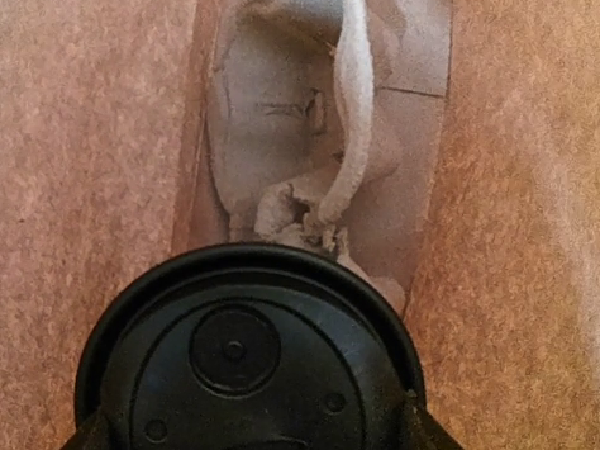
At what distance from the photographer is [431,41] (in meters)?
0.20

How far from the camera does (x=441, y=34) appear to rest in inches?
7.94

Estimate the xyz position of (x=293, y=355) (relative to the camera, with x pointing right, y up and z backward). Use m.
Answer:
(-0.001, -0.025, -0.082)

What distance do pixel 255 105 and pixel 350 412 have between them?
14.7 centimetres

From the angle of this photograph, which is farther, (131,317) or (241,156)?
(241,156)

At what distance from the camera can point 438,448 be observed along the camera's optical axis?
0.235ft

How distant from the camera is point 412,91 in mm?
203

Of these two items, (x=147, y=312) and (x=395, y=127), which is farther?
(x=395, y=127)

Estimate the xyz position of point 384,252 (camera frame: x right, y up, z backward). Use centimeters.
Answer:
(4.1, -1.3, -20.8)

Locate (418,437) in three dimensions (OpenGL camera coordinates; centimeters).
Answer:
(2.4, -4.1, -7.7)

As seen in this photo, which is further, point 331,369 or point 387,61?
point 387,61

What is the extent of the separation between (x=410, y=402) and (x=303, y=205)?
0.363 feet

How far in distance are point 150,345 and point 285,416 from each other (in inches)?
1.17

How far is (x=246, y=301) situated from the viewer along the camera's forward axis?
0.08 m

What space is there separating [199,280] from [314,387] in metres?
0.03

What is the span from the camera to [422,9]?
0.20m

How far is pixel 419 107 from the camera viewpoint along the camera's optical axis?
0.20 meters

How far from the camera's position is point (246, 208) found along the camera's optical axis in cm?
19.7

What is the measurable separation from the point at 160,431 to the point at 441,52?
20.5cm

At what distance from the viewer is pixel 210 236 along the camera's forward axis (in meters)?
0.20

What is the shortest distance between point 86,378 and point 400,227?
161 millimetres
